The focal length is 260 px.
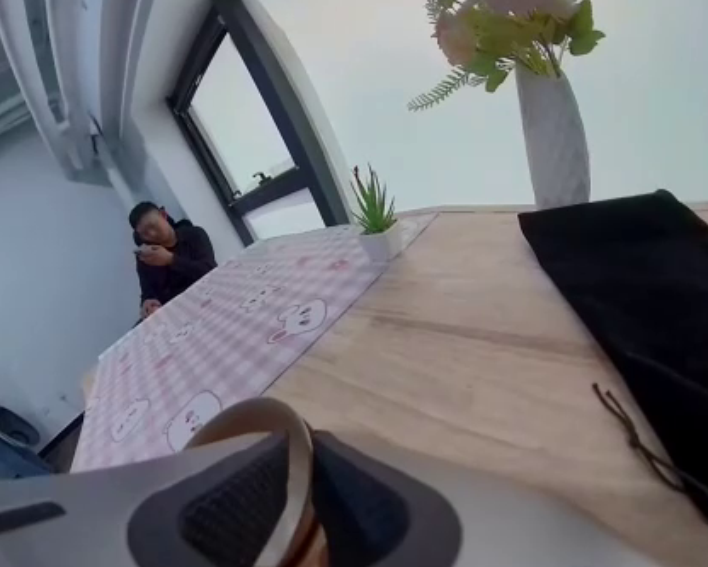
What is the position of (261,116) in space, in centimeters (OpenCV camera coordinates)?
(-41.4, -81.8, 107.9)

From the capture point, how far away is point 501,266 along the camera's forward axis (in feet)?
0.928

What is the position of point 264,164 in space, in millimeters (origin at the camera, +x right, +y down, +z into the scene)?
(-470, -669, 1301)

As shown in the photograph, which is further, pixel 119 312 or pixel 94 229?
pixel 119 312

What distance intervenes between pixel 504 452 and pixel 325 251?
46.9 cm

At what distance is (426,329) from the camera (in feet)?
0.796

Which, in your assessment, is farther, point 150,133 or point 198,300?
point 150,133

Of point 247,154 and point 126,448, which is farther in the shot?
point 247,154

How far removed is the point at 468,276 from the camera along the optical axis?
0.288m

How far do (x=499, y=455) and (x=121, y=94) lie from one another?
2.225 metres

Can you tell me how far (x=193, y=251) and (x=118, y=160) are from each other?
51.52 inches

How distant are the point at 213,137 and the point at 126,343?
1407 mm

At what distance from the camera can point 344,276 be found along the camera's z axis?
1.317 feet

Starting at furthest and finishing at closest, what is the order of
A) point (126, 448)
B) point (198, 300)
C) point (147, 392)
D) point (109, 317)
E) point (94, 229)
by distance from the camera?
point (109, 317) → point (94, 229) → point (198, 300) → point (147, 392) → point (126, 448)

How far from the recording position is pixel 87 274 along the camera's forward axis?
1587 mm

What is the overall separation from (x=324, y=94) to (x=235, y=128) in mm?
655

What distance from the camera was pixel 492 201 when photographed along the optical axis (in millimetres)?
781

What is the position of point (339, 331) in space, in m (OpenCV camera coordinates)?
(-0.015, 0.053, 0.285)

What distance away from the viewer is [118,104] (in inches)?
44.33

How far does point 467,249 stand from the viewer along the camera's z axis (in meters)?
0.342

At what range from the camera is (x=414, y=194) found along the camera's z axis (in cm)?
94.0

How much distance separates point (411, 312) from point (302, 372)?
0.128 m

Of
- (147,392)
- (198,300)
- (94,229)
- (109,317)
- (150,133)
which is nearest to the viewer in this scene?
(147,392)
